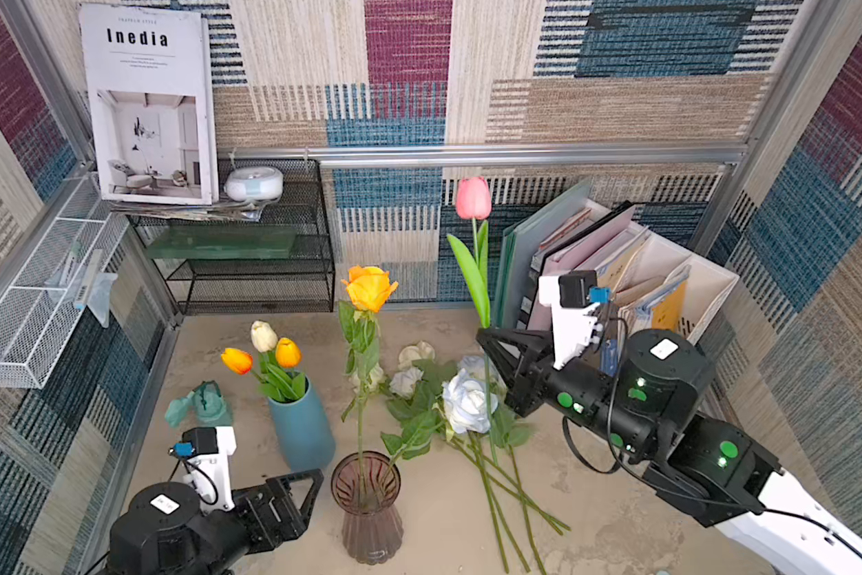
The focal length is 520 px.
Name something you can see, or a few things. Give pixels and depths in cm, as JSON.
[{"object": "yellow orange tulip", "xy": [288, 353], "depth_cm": 72.2}, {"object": "orange red tulip", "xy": [240, 361], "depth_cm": 74.3}, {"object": "white tulip", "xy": [264, 337], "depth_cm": 74.6}]
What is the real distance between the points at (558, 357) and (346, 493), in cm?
38.1
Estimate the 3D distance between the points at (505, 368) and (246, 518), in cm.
31.4
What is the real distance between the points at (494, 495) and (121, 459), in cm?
73.5
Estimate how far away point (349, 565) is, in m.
0.849
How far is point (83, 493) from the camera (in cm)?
92.2
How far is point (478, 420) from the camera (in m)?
0.620
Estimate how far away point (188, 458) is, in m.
0.552
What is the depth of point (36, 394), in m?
0.811
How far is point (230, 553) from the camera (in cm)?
52.3
